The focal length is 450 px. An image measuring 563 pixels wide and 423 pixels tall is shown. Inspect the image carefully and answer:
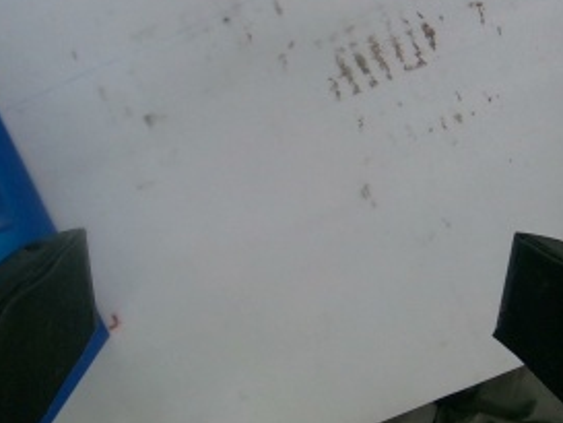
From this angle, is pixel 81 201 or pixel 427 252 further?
pixel 427 252

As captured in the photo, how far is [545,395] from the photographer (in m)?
0.455

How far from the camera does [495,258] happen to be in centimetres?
31.4

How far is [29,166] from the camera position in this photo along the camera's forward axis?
0.270m

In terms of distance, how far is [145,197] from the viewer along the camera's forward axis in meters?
0.281

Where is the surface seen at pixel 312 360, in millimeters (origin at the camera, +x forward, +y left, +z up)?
(312, -21, -103)

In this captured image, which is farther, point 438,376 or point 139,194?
point 438,376

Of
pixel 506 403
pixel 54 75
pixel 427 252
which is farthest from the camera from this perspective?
pixel 506 403

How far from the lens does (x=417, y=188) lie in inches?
11.78

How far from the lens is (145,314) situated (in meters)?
0.294

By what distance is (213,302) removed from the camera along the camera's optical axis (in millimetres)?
298

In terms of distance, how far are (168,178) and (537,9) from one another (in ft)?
0.826

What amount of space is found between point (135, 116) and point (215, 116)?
0.050 metres

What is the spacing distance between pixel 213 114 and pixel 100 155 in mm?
76

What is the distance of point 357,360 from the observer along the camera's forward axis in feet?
1.037

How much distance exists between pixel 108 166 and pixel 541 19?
0.933 ft

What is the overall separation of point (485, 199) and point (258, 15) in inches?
7.40

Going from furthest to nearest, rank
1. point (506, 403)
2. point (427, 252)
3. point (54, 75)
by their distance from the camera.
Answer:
1. point (506, 403)
2. point (427, 252)
3. point (54, 75)

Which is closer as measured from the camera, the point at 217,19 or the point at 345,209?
the point at 217,19

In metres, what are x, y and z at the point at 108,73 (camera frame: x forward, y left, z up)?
(0.266, 0.106, 0.084)

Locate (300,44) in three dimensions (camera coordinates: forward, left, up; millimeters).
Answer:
(276, -11, 102)

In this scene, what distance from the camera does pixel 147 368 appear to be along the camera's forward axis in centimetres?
30.1

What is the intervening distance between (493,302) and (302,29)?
0.224 metres
